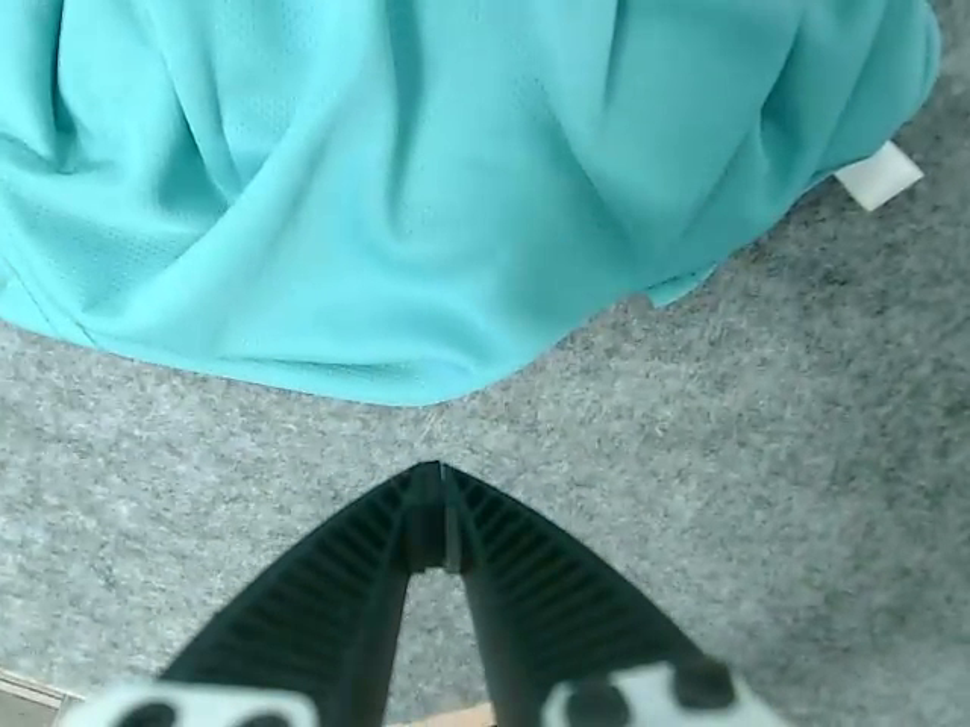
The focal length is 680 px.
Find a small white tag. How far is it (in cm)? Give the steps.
Position in the image: (879, 173)
Opposite edges: (867, 158), (893, 197)
Apparent size = √((893 − 867)² + (197 − 158)²) = 47 px
Actual size ≈ 1.1 cm
Distance = focal length × actual size / apparent size = 680 × 1.1 / 47 = 15.9 cm
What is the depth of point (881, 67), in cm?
13.7
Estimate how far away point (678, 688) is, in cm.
7.3
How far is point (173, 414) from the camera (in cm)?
18.9
